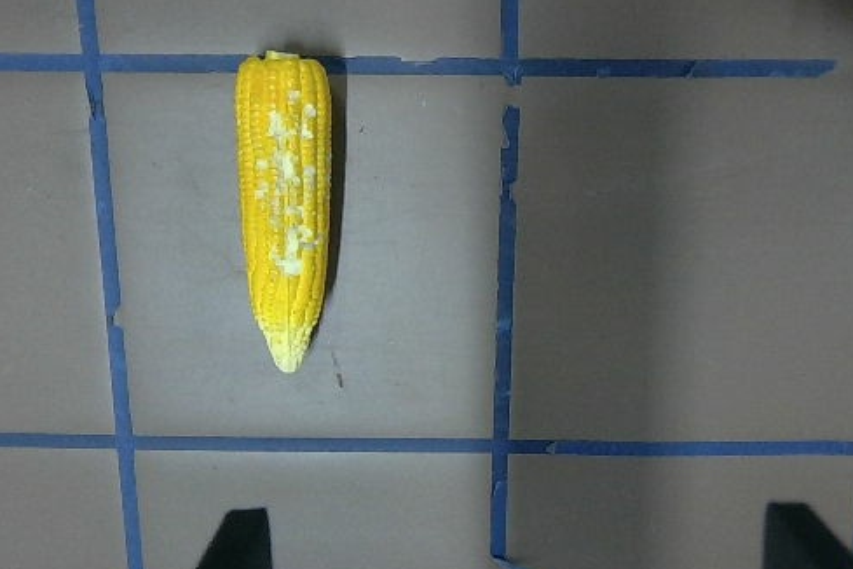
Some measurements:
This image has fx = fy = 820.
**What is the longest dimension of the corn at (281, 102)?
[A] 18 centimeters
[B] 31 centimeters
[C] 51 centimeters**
A

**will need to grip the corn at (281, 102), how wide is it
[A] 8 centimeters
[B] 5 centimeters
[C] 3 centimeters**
B

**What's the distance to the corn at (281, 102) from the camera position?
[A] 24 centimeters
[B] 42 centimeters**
B

